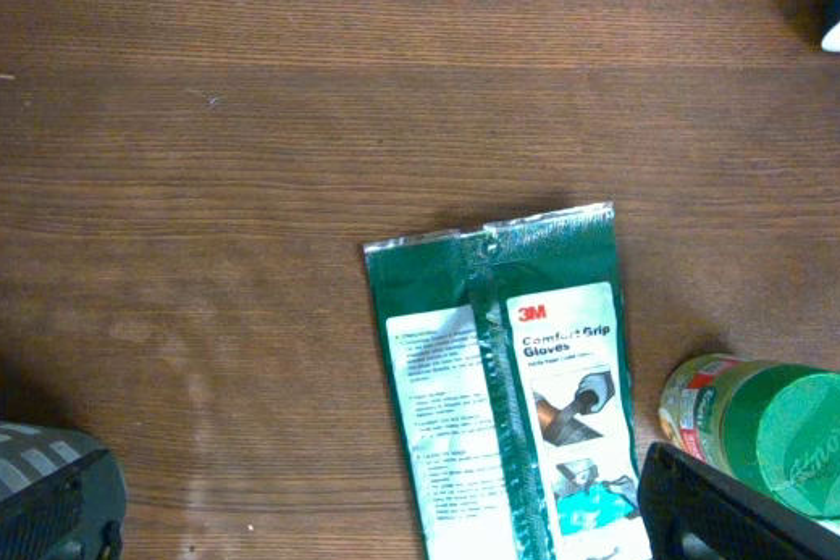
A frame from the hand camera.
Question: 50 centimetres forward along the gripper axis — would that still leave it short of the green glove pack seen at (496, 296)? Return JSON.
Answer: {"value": false}

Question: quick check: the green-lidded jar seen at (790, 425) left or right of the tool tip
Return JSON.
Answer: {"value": "right"}

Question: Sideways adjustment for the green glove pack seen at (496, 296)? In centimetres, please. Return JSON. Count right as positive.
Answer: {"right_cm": 6.4}

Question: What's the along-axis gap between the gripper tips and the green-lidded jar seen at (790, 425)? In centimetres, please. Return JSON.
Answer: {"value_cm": 10.8}

